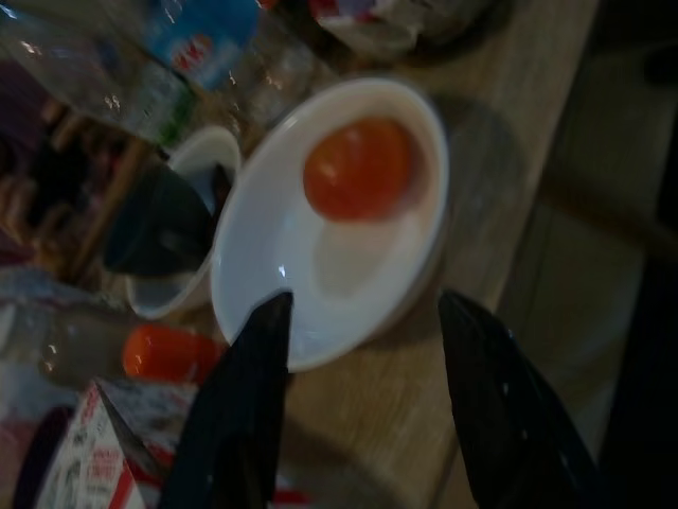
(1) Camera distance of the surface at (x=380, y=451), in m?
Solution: about 0.219m
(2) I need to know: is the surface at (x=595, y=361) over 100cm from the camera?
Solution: no
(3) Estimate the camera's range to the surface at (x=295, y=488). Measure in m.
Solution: about 0.243m
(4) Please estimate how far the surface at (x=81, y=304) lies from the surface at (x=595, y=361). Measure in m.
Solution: about 0.852m
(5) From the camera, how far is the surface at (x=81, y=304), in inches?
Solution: about 13.1in
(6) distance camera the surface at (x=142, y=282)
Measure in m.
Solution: about 0.352m
